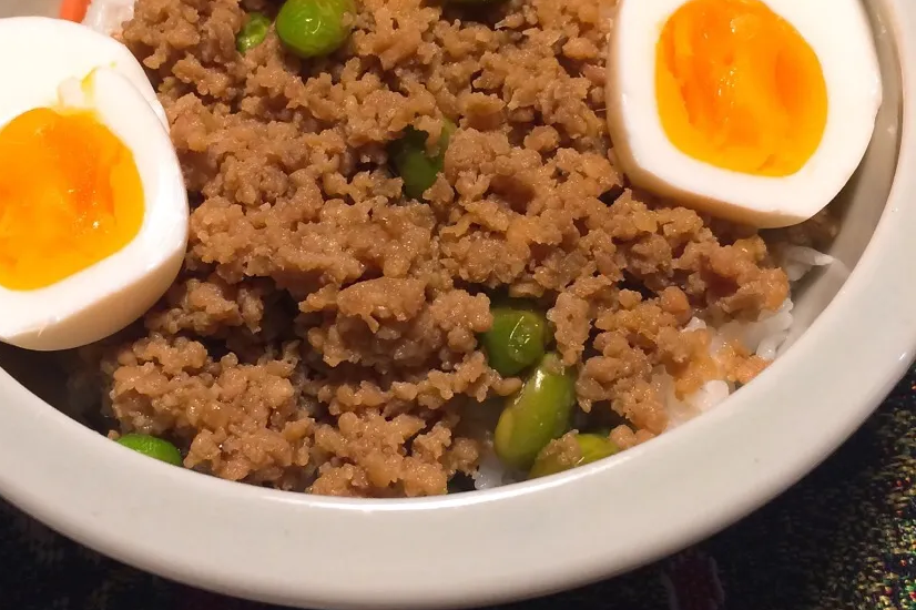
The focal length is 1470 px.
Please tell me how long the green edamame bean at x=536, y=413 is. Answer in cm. ~1.6 centimeters
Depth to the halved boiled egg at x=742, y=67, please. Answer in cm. ~22.0 centimeters
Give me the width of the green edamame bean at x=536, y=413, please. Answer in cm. ~0.9 centimeters
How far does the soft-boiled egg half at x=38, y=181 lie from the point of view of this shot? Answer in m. ~0.213 meters
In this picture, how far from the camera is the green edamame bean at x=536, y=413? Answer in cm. ~20.7 centimeters
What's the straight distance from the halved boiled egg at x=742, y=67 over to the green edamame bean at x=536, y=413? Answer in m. ~0.061 meters
